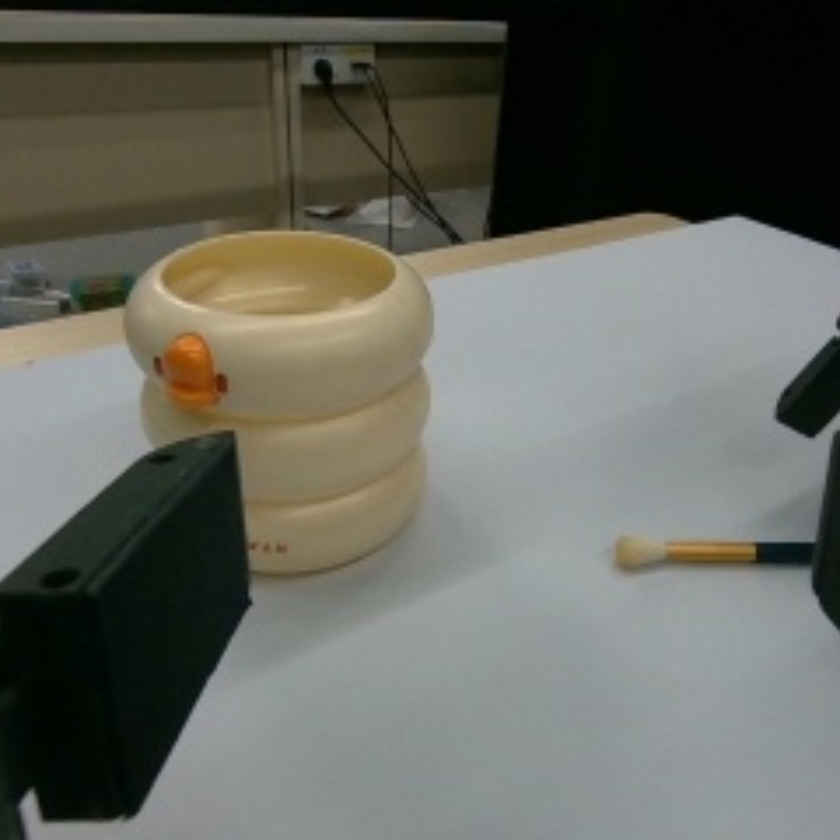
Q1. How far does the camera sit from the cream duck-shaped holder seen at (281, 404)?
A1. Depth: 22.4 cm.

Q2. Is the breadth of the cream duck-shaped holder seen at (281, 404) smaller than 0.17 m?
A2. yes

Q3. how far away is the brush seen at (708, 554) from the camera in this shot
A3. It's about 28.6 cm away.

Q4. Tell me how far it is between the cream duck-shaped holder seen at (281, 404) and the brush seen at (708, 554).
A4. My estimate is 16.8 cm.

